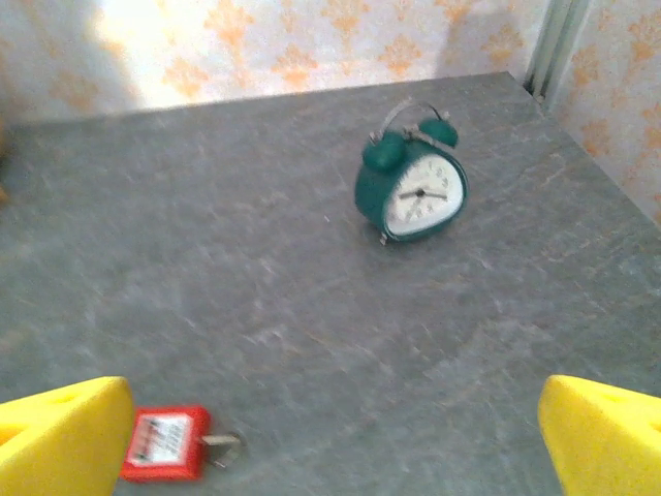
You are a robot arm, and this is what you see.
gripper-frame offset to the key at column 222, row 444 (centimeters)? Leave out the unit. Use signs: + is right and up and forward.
[-7.2, -15.4, 10.5]
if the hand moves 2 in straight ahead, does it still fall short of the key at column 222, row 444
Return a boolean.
True
